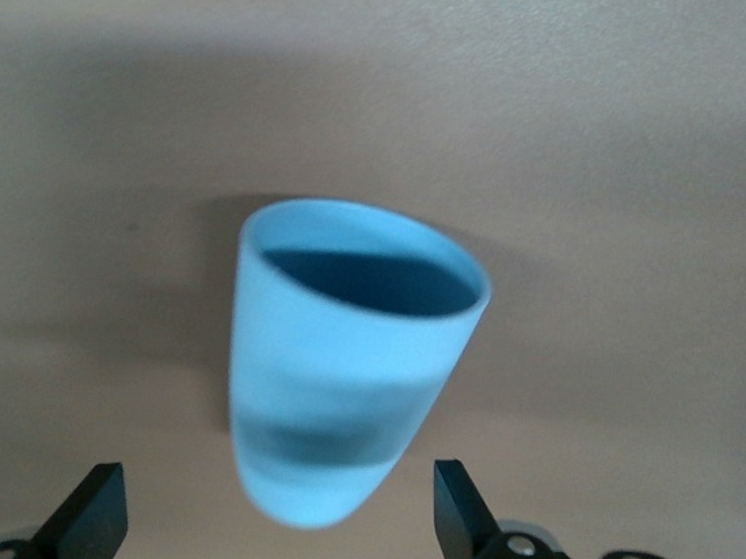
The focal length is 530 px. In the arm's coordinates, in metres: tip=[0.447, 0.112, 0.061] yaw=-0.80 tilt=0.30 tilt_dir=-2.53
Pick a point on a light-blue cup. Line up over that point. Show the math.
Light-blue cup: at (341, 394)
Going straight down, the gripper lands at: (285, 438)
Error right in the picture ≈ 0.019 m
Error up in the picture ≈ 0.022 m
Picture right, in the arm's axes = (cos(yaw), sin(yaw)) = (cos(-0.80), sin(-0.80)) = (0.697, -0.717)
Picture up, in the arm's axes = (-sin(yaw), cos(yaw)) = (0.717, 0.697)
Move = error right · picture right + error up · picture up = 0.019 · (0.697, -0.717) + 0.022 · (0.717, 0.697) = (0.029, 0.002) m
Target = tip + move = (0.447, 0.112) + (0.029, 0.002) = (0.476, 0.114) m
Length of the move = √(0.029² + 0.002²) = 0.029 m
Lined up before moving (within 0.02 m)? 0.029 ≥ 0.02, so no
